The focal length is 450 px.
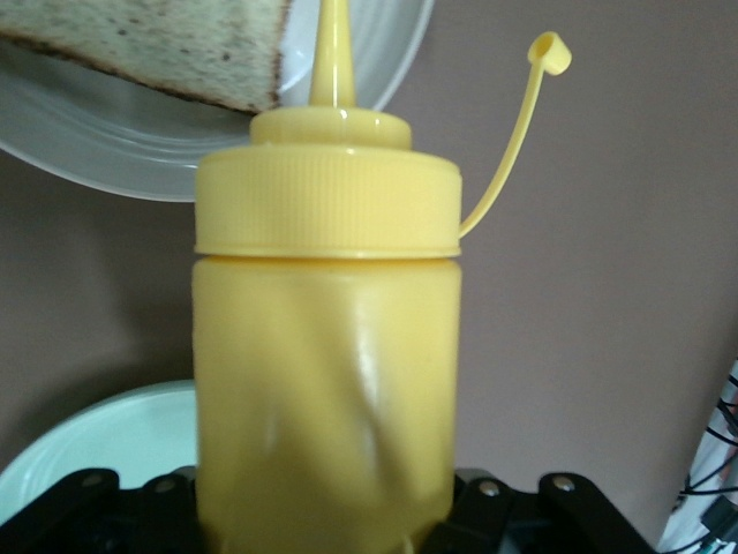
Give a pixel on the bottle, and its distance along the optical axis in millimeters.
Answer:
(325, 347), 78 millimeters

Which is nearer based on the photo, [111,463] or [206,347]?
[206,347]

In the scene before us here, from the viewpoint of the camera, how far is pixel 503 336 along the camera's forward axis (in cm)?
31.7

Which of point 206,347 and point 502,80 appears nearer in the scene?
point 206,347

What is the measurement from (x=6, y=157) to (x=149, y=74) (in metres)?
0.070

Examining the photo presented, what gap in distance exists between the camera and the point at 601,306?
33.9cm

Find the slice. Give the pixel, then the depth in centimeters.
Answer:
(163, 39), 16.4 centimeters

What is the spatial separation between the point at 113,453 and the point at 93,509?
0.551ft

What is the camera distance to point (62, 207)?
0.629ft

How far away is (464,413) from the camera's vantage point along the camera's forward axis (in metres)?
0.339

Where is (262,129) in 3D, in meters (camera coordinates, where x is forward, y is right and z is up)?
(0.088, -0.022, 0.029)

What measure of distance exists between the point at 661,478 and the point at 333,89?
59.2 centimetres

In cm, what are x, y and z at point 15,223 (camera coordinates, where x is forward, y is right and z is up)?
(18.8, -15.2, 2.4)

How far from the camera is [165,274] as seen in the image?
0.715 feet

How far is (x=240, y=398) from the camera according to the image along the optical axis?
0.267 feet

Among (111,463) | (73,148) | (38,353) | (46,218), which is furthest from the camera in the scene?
(111,463)

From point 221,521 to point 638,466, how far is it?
0.516 metres

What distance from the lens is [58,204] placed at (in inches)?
7.51

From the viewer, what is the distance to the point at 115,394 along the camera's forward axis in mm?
235
